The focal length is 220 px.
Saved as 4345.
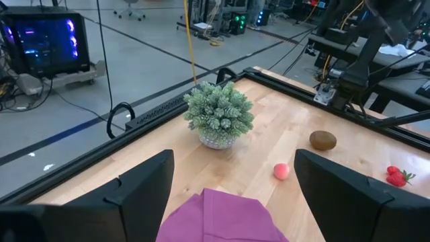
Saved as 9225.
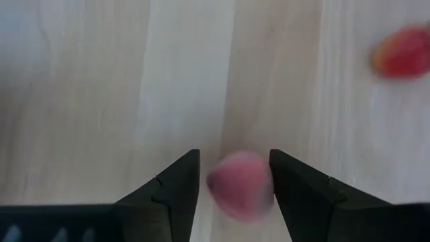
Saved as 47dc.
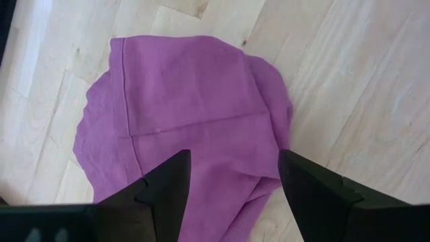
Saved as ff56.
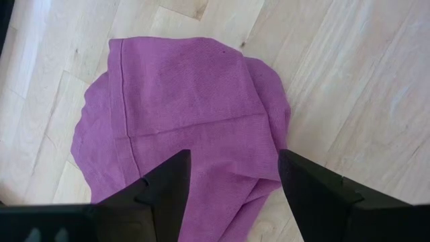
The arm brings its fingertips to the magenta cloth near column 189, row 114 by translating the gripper 3.1 centimeters left, 0.5 centimeters up and 6.1 centimeters forward.
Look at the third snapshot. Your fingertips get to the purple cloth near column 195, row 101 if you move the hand 2.7 centimeters left, 1.5 centimeters up and 6.2 centimeters forward.
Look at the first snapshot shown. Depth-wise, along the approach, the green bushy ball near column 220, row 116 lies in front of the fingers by 31.1 centimeters.
